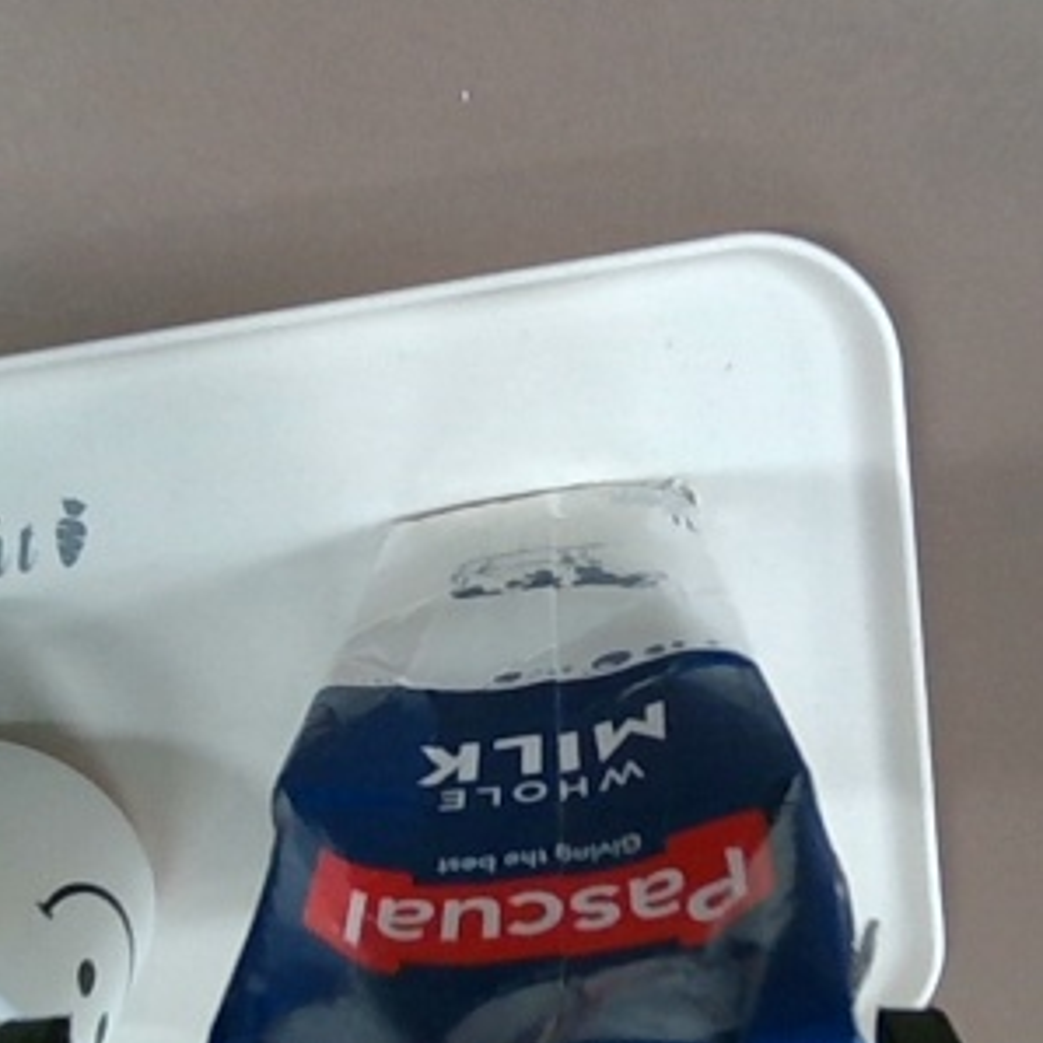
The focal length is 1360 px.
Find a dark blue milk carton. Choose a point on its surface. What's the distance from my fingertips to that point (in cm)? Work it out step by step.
Where the fingertips would meet: pixel (475, 1034), depth ≈ 16.4 cm
Dark blue milk carton: pixel (537, 1041), depth ≈ 12.9 cm
Ahead = object depth − fingertip depth = 12.9 − 16.4 = -3.5 cm
Right of the fingertips ≈ 0.8 cm
Down from the fingertips ≈ -1.2 cm
Total distance = √(ahead² + right² + down²) = √((-3.5)² + 0.8² + (-1.2)²) = 3.8 cm
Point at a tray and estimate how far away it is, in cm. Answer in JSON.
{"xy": [92, 551], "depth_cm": 31.7}
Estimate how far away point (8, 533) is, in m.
0.315
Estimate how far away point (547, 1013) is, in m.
0.133
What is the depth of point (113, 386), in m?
0.304
